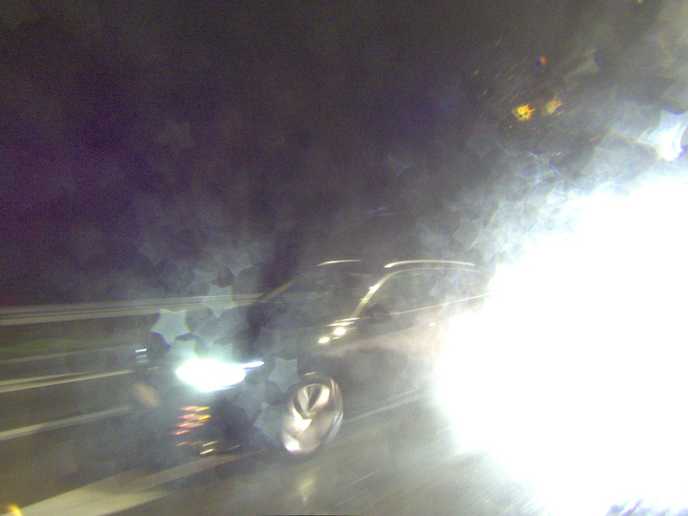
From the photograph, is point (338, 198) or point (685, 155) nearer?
point (338, 198)

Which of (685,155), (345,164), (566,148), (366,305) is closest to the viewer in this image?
(366,305)

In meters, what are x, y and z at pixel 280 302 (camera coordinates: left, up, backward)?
(0.62, -0.42, -4.12)

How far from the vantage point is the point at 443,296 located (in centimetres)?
439

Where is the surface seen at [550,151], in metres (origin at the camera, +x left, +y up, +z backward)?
(-15.64, 7.84, -33.69)

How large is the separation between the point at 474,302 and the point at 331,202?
16433mm

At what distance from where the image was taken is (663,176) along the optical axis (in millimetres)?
67301

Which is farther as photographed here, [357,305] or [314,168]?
[314,168]

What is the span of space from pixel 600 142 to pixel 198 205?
36.8 metres

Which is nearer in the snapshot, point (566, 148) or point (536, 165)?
point (566, 148)

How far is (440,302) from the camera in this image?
4413 mm

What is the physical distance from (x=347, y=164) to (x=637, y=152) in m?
35.4

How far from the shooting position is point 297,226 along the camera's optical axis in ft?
59.9

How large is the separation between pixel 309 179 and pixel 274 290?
42.3ft

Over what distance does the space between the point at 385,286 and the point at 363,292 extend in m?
0.61

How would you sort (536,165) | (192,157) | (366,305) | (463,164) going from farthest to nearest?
1. (536,165)
2. (463,164)
3. (192,157)
4. (366,305)

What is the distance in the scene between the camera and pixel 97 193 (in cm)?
1239

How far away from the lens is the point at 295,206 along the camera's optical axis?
17.9 m

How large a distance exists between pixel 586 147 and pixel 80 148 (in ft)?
124

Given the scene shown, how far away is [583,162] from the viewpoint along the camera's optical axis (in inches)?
1472

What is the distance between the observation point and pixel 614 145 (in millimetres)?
33972

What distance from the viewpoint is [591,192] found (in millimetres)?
36482

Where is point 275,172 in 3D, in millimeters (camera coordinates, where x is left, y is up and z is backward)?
(2919, 3486, -17924)
